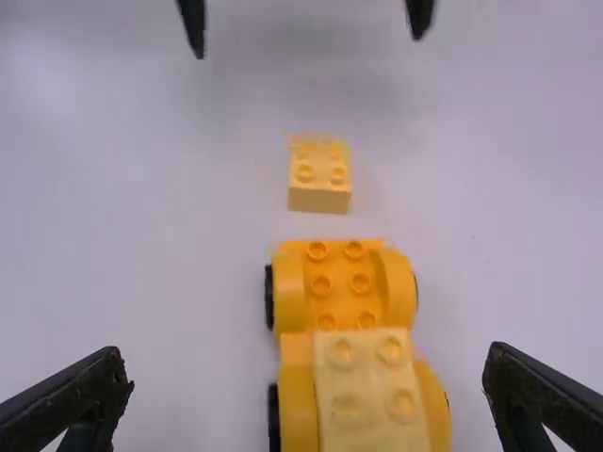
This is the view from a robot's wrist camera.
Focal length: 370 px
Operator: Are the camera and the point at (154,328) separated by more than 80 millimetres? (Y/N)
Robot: Y
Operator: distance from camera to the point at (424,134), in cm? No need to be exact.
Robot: 24 centimetres
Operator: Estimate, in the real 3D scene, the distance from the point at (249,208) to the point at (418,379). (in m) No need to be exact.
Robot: 0.12 metres
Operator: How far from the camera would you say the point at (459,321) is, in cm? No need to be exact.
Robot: 17 centimetres
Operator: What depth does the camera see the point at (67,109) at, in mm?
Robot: 226 millimetres
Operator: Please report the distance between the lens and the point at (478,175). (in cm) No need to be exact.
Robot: 22 centimetres
